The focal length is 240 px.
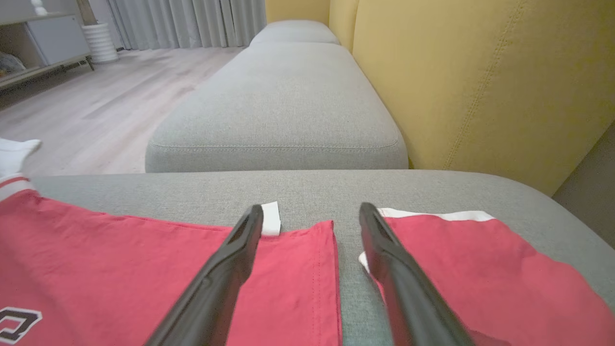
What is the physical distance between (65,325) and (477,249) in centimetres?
30.3

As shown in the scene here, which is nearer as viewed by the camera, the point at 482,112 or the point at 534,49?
the point at 534,49

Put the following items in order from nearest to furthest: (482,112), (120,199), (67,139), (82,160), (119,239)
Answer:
(119,239) → (120,199) → (482,112) → (82,160) → (67,139)

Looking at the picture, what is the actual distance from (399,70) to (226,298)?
0.723 meters

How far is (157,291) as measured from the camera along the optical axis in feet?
0.555

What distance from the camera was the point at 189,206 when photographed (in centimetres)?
26.3

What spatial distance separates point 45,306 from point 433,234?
293mm

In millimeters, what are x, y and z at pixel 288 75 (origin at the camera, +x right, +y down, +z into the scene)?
(-58, -291, 736)

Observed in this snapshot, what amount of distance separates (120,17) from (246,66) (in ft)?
11.406

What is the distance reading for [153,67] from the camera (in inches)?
94.49

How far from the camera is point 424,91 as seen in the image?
527 millimetres

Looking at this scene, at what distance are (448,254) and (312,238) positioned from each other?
10.8cm

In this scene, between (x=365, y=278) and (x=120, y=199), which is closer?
(x=365, y=278)

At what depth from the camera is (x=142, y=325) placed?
0.147 meters

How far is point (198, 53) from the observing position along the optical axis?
114.71 inches

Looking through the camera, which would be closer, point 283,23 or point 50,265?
point 50,265

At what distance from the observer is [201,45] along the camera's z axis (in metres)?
3.253

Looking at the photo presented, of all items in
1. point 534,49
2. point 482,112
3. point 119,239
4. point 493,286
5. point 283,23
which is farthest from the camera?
point 283,23

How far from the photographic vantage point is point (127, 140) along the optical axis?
1.186m

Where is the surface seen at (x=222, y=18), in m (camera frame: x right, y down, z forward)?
(-1.069, -1.933, 3.097)

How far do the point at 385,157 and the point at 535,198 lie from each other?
237 mm

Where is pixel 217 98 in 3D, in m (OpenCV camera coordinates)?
(-0.217, -0.179, 0.589)

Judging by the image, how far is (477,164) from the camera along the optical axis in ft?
1.479
